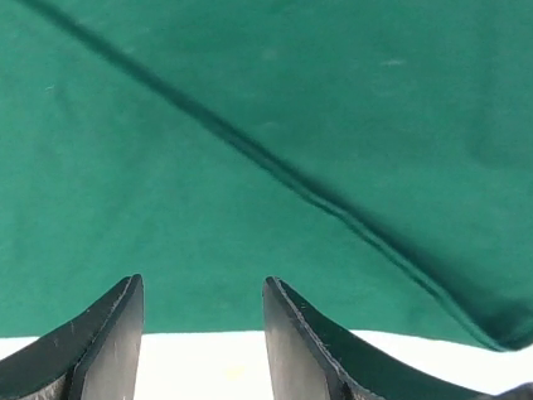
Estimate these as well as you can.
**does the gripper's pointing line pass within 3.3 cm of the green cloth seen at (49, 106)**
No

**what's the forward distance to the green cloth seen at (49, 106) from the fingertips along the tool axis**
0.069 m

